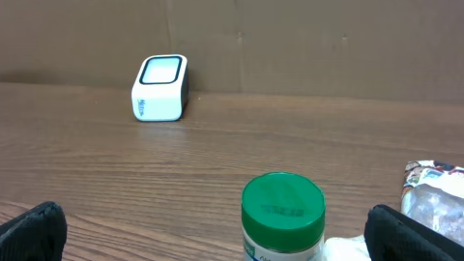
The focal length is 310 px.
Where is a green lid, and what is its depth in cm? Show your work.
Position in the image: (283, 202)
Endpoints: (242, 212), (324, 212)
Span in pixels = 324 - 242 = 82 px
Actual span ≈ 6.0 cm
Depth = focal length × actual span / span in pixels = 310 × 6.0 / 82 = 22.7 cm
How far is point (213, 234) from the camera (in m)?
0.324
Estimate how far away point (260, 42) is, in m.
0.600
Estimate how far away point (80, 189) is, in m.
0.405
